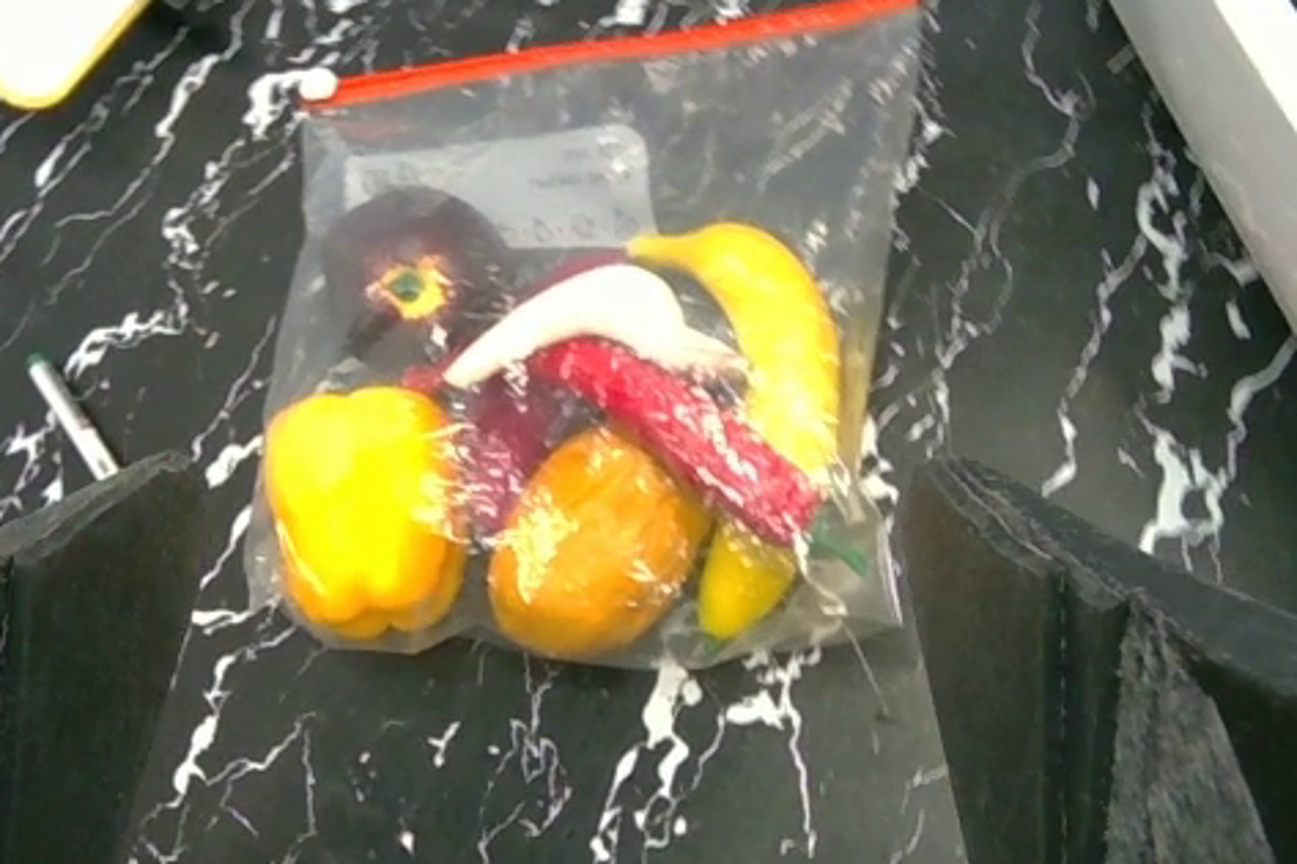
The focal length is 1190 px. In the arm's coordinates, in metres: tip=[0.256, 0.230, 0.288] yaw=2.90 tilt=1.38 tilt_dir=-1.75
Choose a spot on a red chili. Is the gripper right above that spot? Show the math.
Red chili: pixel (689, 429)
Going straight down, the gripper lands at: (861, 777)
Offset right in the picture ≈ -0.033 m
Offset up in the picture ≈ 0.096 m
Picture right, in the arm's axes = (cos(yaw), sin(yaw)) = (cos(2.90), sin(2.90)) = (-0.971, 0.239)
Picture up, in the arm's axes = (-sin(yaw), cos(yaw)) = (-0.239, -0.971)
Move = offset right · picture right + offset up · picture up = -0.033 · (-0.971, 0.239) + 0.096 · (-0.239, -0.971) = (0.009, -0.101) m
Target = tip + move = (0.256, 0.230) + (0.009, -0.101) = (0.265, 0.129) m
Distance to move = √(0.009² + (-0.101)²) = 0.101 m
Lined up (within 0.02 m)? 0.101 ≥ 0.02, so no
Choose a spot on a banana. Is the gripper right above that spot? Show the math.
Banana: pixel (785, 316)
Going straight down, the gripper lands at: (861, 777)
Offset right in the picture ≈ -0.004 m
Offset up in the picture ≈ 0.146 m
Picture right, in the arm's axes = (cos(yaw), sin(yaw)) = (cos(2.90), sin(2.90)) = (-0.971, 0.239)
Picture up, in the arm's axes = (-sin(yaw), cos(yaw)) = (-0.239, -0.971)
Move = offset right · picture right + offset up · picture up = -0.004 · (-0.971, 0.239) + 0.146 · (-0.239, -0.971) = (-0.031, -0.143) m
Target = tip + move = (0.256, 0.230) + (-0.031, -0.143) = (0.225, 0.087) m
Distance to move = √((-0.031)² + (-0.143)²) = 0.146 m
Lined up (within 0.02 m)? 0.146 ≥ 0.02, so no
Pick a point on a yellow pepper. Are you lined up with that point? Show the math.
Yellow pepper: pixel (355, 497)
Going straight down, the gripper lands at: (861, 777)
Offset right in the picture ≈ -0.146 m
Offset up in the picture ≈ 0.086 m
Picture right, in the arm's axes = (cos(yaw), sin(yaw)) = (cos(2.90), sin(2.90)) = (-0.971, 0.239)
Picture up, in the arm's axes = (-sin(yaw), cos(yaw)) = (-0.239, -0.971)
Move = offset right · picture right + offset up · picture up = -0.146 · (-0.971, 0.239) + 0.086 · (-0.239, -0.971) = (0.121, -0.118) m
Target = tip + move = (0.256, 0.230) + (0.121, -0.118) = (0.377, 0.112) m
Distance to move = √(0.121² + (-0.118)²) = 0.169 m
Lined up (within 0.02 m)? 0.169 ≥ 0.02, so no
